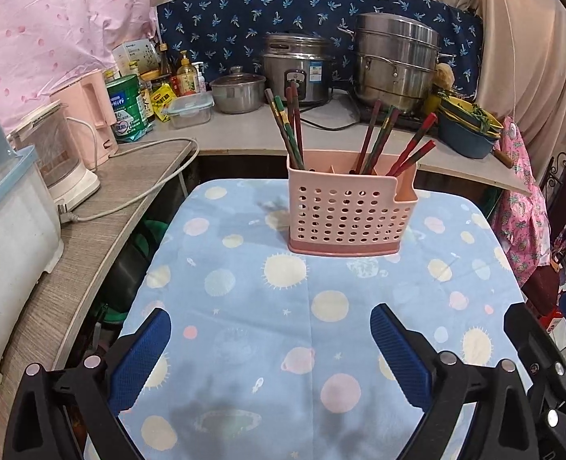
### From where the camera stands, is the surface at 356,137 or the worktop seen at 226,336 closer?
The worktop seen at 226,336, by the look of it.

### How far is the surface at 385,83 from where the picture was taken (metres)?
0.602 metres or so.

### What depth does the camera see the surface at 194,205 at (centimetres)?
Around 47.8 centimetres.

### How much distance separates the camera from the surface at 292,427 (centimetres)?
Around 20.9 centimetres.

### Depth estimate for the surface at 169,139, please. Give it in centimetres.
About 56.2 centimetres from the camera.

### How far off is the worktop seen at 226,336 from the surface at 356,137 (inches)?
It's about 22.6 inches.

